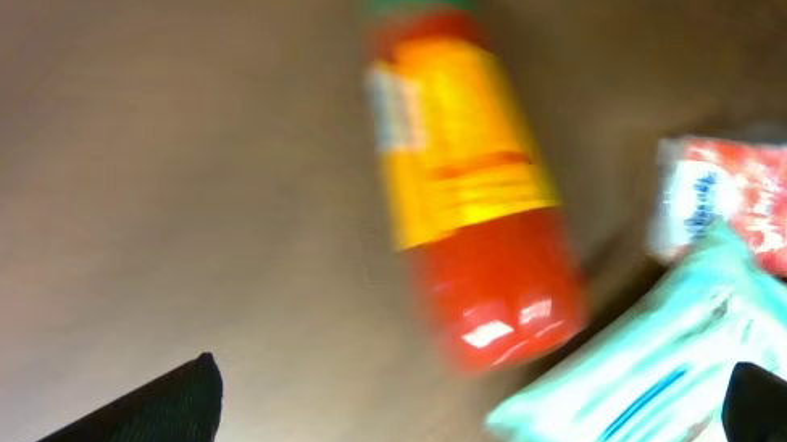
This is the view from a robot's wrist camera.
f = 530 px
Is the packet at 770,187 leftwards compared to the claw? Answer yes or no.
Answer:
No
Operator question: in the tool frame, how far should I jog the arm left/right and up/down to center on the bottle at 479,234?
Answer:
0.2 cm right; 2.2 cm down
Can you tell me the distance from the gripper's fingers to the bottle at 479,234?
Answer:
9.9 cm
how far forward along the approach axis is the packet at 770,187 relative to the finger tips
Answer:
13.3 cm
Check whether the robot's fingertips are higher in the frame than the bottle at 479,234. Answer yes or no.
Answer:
No
